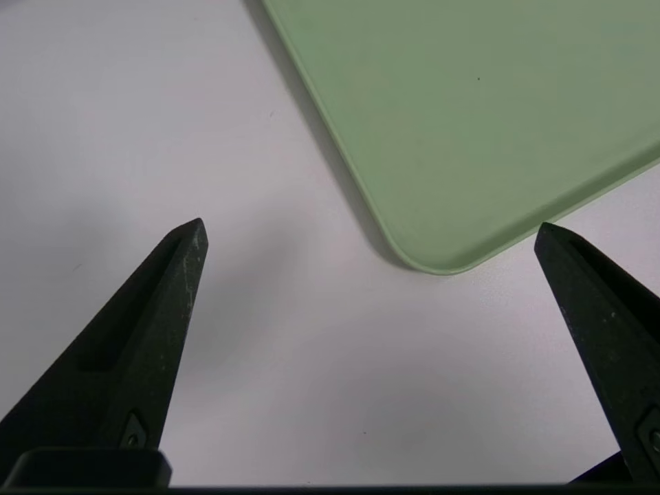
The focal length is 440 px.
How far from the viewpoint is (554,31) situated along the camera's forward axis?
0.812 ft

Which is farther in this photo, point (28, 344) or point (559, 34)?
point (559, 34)

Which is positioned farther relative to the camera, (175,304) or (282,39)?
(282,39)

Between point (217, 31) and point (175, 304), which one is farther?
point (217, 31)

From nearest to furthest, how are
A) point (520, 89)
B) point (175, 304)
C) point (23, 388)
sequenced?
point (175, 304) → point (23, 388) → point (520, 89)

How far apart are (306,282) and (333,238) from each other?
2.8cm

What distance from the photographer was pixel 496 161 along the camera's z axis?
0.244 meters

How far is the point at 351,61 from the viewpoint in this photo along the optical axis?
0.236 metres

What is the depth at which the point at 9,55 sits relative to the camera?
22.1 centimetres

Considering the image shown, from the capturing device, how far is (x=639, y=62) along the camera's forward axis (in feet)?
0.828

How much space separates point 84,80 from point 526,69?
0.236m

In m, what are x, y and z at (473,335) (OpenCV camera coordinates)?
(0.080, 0.049, 0.244)

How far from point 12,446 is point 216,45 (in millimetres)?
215

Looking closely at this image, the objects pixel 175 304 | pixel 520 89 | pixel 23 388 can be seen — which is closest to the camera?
pixel 175 304

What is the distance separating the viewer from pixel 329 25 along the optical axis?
0.771 ft

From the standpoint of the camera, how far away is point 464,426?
24.3cm

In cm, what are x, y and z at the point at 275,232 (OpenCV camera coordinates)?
(-2.9, -0.8, 23.4)

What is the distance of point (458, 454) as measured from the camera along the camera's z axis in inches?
9.57

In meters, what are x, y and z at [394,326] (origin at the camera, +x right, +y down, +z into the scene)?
(0.035, 0.043, 0.240)

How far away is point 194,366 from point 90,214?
3.69 inches

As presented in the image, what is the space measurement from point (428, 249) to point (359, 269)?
39 mm

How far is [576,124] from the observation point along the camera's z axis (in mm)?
249

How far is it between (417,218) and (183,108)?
13.5 centimetres
